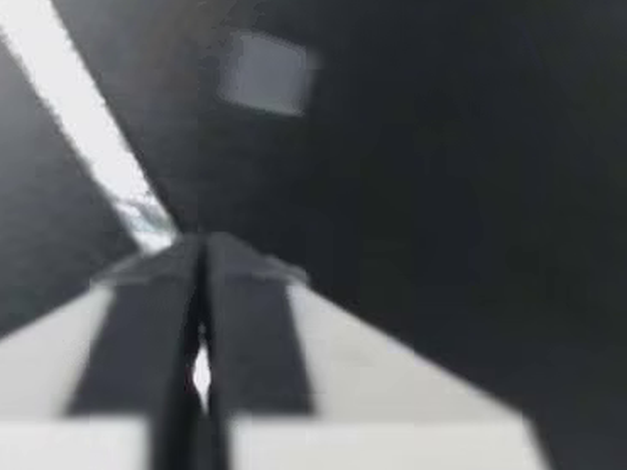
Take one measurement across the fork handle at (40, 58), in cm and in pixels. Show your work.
Real size ≈ 1.6 cm
Opposite edges: (20, 70), (72, 40)
Size in the image = √((72 − 20)² + (70 − 40)²) = 60 px
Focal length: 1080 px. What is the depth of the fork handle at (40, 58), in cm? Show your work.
Depth = focal length × real size / size in the image = 1080 × 1.6 / 60 = 28.8 cm
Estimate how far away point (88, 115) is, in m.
0.288
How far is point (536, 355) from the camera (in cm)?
29.5
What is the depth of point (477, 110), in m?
0.287
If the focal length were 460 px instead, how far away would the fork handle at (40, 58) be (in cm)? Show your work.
Depth = focal length × real size / size in the image = 460 × 1.6 / 60 = 12.3 cm
